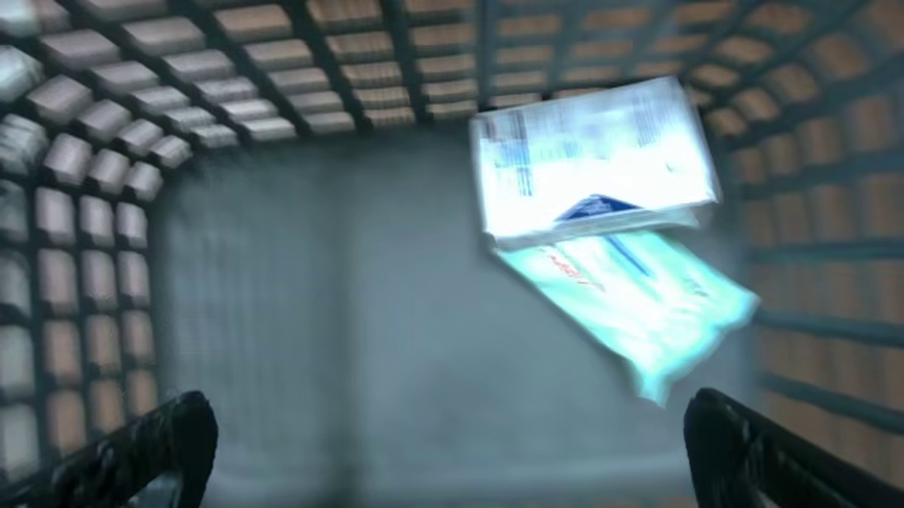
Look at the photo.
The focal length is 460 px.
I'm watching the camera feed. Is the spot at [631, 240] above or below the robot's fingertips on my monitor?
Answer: Above
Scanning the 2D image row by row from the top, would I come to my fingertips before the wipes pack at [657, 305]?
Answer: No
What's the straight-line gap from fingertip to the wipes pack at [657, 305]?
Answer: Approx. 7.9 inches
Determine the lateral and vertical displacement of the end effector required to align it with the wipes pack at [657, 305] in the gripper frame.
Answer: 4.6 inches to the right, then 2.6 inches down
